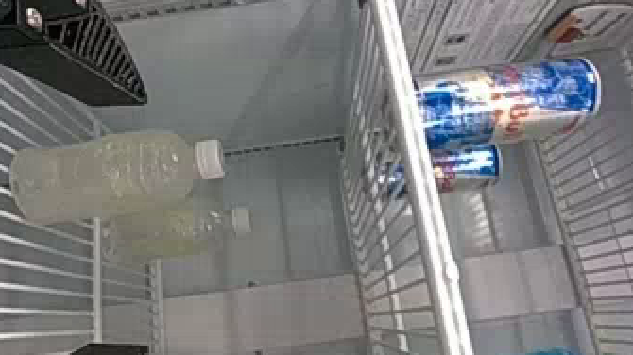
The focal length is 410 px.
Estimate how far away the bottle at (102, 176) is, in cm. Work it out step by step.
True span ≈ 15.6 cm
Endpoints: (13, 191), (222, 157)
Apparent span = √((222 - 13)² + (191 - 157)²) = 212 px
Distance from the camera = focal length · true span / apparent span = 410 · 15.6 / 212 = 30.2 cm
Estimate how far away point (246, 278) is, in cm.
58.1
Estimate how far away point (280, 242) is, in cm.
59.1
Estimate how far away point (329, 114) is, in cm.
51.4
